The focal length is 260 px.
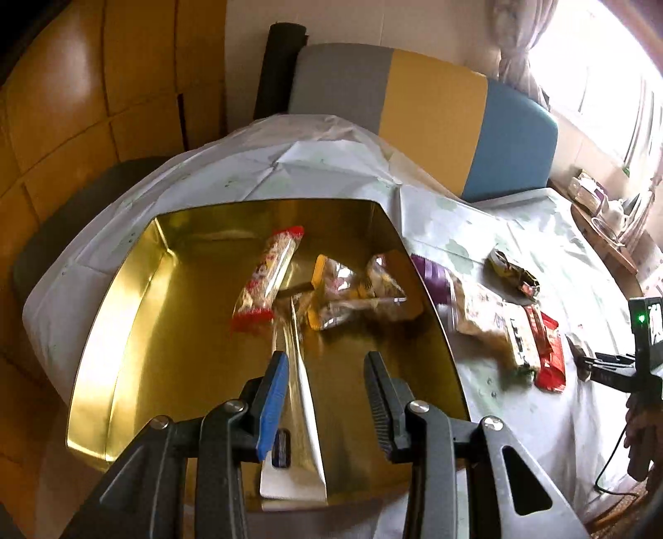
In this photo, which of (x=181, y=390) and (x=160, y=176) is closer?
(x=181, y=390)

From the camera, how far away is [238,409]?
72 millimetres

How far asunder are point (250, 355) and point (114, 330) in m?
0.134

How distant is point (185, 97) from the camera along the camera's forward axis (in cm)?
76.9

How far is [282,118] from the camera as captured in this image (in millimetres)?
756

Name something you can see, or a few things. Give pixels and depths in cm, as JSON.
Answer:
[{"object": "long silver packet", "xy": [296, 419], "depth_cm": 15.1}, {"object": "red-ended snack bar", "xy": [267, 280], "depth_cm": 21.1}, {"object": "gold tin box", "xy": [124, 314], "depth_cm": 18.8}]

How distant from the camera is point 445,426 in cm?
6.1

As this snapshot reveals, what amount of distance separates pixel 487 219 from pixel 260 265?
0.417 metres

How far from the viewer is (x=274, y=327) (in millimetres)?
204

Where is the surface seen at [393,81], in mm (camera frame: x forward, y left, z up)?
(661, -243, 743)

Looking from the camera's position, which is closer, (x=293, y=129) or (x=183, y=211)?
(x=183, y=211)

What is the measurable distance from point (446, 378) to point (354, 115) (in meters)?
0.939

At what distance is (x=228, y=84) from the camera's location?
97.8 centimetres

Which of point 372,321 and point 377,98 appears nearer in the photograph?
point 372,321

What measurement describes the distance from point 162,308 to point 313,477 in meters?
0.207

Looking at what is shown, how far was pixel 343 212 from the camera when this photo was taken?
11.02 inches

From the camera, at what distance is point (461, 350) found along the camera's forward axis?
21.4 centimetres

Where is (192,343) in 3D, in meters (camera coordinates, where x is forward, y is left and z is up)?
(0.199, 0.117, -0.048)
